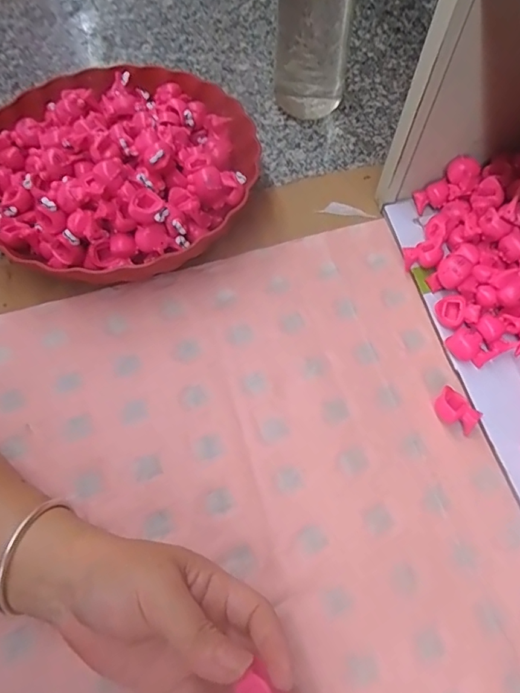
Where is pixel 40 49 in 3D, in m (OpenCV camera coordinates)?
(-0.224, -0.304, 0.502)

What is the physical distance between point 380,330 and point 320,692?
24.8cm

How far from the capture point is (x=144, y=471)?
33.7cm

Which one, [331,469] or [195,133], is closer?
[331,469]

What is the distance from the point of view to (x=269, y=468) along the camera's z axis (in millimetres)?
343

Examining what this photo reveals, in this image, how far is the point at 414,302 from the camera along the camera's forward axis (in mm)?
395

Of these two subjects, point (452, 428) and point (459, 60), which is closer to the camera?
point (459, 60)

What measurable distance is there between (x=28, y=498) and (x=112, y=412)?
88 mm

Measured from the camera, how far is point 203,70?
52.4 cm

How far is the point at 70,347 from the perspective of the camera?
1.228ft

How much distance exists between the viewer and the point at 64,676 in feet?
0.95

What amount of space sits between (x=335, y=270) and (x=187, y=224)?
0.13m

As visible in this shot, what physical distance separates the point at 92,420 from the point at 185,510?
9.5cm

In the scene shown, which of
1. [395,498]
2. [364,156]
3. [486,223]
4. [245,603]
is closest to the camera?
[245,603]

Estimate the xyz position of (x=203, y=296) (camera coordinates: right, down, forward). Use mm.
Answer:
(-46, -41, 399)

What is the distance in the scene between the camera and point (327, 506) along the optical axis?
0.33 m

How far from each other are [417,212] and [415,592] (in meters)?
0.30

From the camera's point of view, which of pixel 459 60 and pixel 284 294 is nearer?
pixel 459 60

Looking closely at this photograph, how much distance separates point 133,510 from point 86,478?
41 millimetres

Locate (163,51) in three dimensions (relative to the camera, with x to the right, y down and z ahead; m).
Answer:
(-0.107, -0.329, 0.540)

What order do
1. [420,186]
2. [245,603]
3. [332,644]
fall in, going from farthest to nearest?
[420,186]
[332,644]
[245,603]

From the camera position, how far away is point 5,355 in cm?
36.9

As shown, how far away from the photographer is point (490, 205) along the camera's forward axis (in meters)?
0.38
